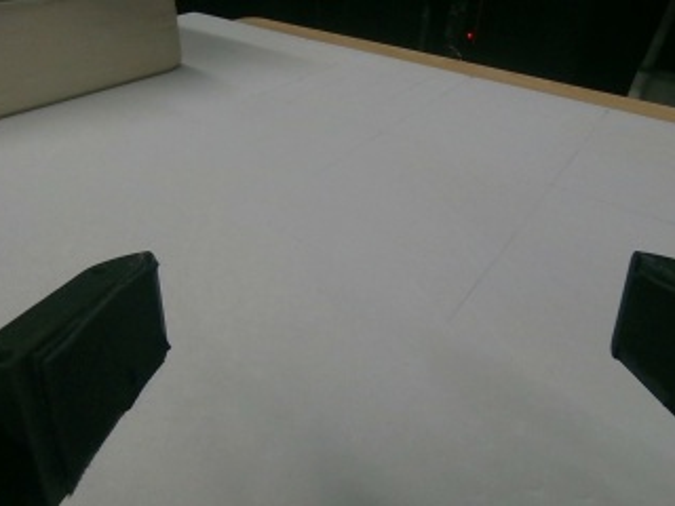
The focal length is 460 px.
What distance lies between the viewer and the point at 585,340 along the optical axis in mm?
180

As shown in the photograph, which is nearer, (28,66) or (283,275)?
(283,275)

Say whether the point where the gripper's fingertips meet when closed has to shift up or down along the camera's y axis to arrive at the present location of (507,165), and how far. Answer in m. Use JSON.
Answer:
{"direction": "up", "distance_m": 0.062}

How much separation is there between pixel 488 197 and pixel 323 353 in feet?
0.47

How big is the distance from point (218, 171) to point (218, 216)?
0.159 ft

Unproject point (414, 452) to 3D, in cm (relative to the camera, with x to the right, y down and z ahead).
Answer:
(2.5, 6.4, 14.6)

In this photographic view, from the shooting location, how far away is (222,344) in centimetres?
17.9

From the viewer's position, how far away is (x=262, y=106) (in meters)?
0.36

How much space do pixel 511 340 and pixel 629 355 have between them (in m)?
0.10

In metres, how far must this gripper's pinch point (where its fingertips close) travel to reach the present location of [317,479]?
0.07

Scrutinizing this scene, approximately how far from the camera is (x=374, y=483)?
13.8 cm

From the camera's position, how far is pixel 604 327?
185mm

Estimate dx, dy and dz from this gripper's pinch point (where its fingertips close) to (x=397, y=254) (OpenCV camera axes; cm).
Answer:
(1.7, -0.6, 10.9)

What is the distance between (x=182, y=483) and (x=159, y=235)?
130 millimetres

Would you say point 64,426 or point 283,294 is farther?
point 283,294

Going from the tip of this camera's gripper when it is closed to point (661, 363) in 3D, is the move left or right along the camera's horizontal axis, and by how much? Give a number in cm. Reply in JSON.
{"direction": "right", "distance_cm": 4.5}

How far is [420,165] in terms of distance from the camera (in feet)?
0.95

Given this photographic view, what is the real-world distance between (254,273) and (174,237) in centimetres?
5.1

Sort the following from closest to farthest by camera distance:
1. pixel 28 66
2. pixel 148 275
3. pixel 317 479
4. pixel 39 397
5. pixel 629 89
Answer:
pixel 39 397 < pixel 148 275 < pixel 317 479 < pixel 28 66 < pixel 629 89

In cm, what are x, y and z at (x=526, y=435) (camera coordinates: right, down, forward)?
(6.3, 6.0, 15.0)

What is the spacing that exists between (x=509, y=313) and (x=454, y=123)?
0.19 metres

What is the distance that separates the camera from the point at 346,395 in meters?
0.16

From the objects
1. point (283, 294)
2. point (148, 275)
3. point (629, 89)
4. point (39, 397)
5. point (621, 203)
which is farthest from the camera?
point (629, 89)

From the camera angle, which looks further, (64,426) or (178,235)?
(178,235)

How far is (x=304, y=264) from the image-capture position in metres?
0.21

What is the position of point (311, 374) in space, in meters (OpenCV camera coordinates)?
(-0.010, 0.044, 0.168)

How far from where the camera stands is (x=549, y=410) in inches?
6.17
